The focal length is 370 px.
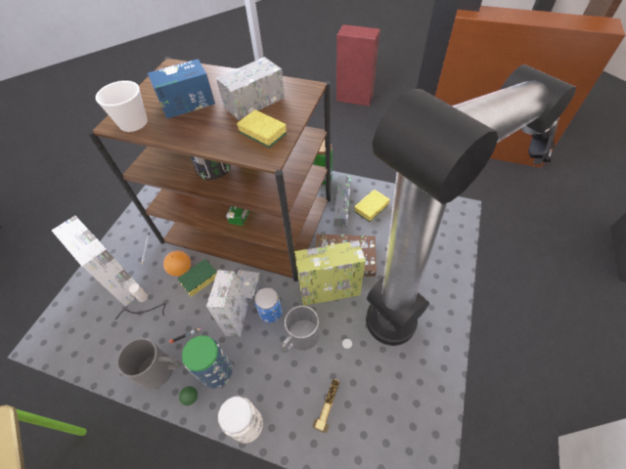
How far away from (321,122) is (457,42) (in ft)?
3.48

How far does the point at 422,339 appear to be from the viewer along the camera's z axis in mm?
950

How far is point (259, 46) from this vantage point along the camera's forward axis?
242.6 centimetres

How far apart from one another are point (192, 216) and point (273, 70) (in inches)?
18.06

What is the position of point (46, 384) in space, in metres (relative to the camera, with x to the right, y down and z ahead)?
(-1.218, 0.686, 1.676)

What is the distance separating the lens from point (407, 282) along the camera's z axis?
70.1 cm

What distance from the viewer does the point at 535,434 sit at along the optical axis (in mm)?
1483

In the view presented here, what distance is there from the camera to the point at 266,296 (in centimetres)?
93.4

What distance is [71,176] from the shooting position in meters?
2.47

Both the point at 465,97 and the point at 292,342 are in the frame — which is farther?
the point at 465,97

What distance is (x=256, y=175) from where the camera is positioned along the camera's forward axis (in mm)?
914

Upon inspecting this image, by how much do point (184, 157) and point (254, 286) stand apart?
15.54 inches

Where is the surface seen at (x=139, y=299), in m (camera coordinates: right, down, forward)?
(-0.488, 0.183, 1.032)

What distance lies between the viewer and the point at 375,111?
2.75m

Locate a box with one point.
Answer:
(182, 88)

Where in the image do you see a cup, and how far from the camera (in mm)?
(126,111), 764 mm

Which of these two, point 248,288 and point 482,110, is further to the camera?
point 248,288

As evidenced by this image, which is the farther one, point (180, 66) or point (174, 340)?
point (174, 340)

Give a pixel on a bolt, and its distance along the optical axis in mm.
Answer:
(326, 408), 839 mm

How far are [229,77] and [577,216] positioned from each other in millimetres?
2165

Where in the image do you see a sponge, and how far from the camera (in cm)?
(372, 205), 118.2 cm
